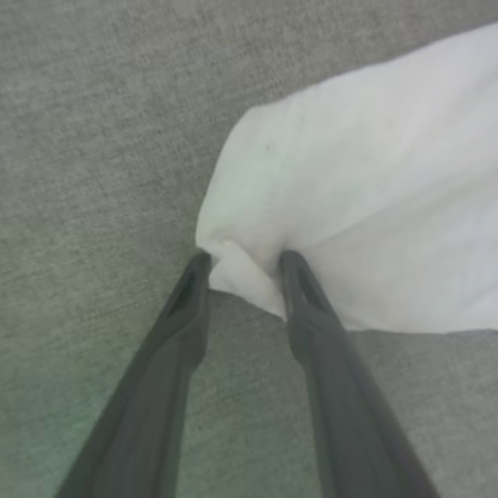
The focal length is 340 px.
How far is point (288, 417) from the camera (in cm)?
9.6
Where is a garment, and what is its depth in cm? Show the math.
Position in the image: (476, 177)
Endpoints: (452, 37), (452, 331)
Apparent span = 331 - 37 = 294 px
True span: about 8.4 cm
Distance = focal length * true span / apparent span = 340 * 8.4 / 294 = 9.7 cm
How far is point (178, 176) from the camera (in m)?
0.09
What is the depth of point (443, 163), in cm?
9.5
